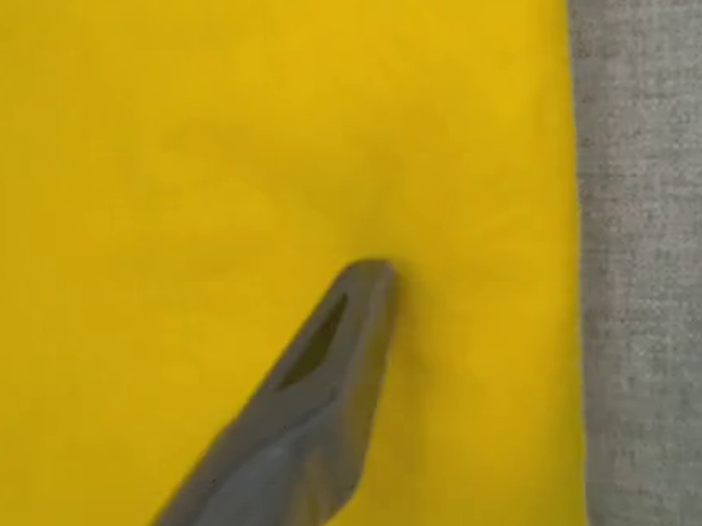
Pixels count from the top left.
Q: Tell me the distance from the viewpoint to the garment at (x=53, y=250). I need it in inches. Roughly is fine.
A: 6 in, roughly.
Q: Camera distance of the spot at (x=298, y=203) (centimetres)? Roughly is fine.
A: Around 12 cm.
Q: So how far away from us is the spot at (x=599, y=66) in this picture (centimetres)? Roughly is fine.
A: Maybe 11 cm.
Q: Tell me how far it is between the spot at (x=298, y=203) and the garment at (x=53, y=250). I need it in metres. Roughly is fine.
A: approx 0.05 m
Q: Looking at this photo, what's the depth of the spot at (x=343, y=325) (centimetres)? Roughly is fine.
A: Looks like 10 cm.
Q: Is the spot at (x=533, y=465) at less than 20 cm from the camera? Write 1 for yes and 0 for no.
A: 1
